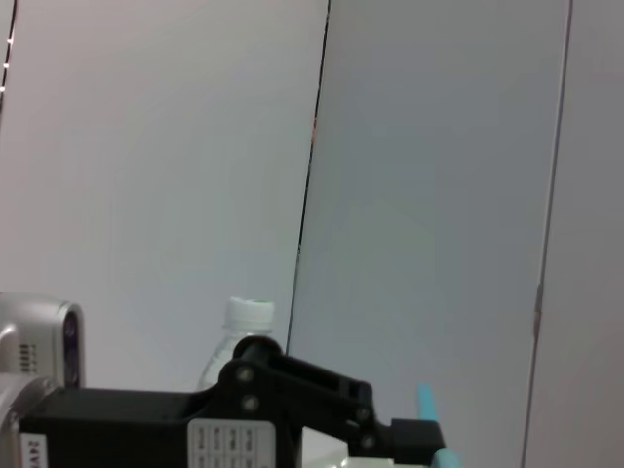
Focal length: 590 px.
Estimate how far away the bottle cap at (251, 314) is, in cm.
37.2
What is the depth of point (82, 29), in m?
0.686
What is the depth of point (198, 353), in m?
0.787
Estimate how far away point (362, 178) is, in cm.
76.9
